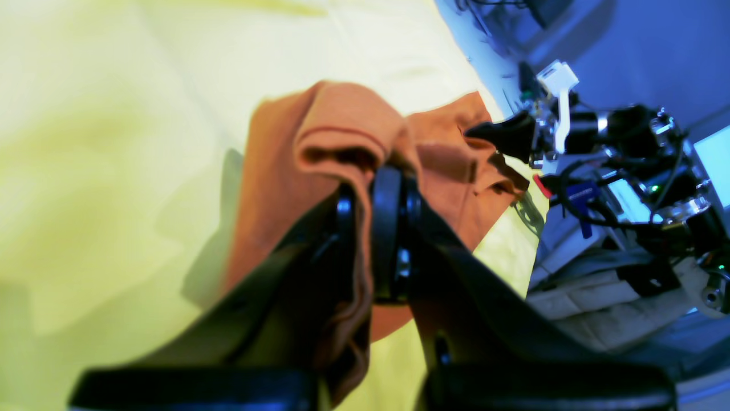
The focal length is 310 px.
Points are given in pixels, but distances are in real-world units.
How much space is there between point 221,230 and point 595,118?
461 millimetres

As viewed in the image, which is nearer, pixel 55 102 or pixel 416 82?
pixel 55 102

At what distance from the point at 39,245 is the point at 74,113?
62 mm

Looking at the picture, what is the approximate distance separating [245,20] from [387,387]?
277 mm

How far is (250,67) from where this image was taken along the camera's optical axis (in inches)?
8.54

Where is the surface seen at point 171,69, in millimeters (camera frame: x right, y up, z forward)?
(-115, 81, 177)

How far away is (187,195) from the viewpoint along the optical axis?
153mm

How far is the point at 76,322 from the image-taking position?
11.3 cm

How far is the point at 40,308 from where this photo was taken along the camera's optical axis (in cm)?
10.8

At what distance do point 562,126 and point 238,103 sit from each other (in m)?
0.38

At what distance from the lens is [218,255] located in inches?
5.95

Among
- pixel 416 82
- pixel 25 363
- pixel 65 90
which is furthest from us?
pixel 416 82

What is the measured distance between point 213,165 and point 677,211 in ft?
1.69

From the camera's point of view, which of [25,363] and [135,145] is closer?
[25,363]

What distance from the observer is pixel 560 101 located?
0.40 m

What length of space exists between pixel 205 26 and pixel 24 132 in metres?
0.13

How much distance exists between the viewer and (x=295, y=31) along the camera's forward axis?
10.54 inches

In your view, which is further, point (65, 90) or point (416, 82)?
point (416, 82)

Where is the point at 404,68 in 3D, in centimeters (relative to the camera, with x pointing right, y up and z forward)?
(4.1, 17.1, 37.9)

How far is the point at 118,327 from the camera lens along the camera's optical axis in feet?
0.39

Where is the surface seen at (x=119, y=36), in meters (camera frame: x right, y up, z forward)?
(-0.137, 0.093, 0.166)

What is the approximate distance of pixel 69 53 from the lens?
146 mm

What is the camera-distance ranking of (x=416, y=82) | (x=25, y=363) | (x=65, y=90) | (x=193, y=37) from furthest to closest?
(x=416, y=82), (x=193, y=37), (x=65, y=90), (x=25, y=363)
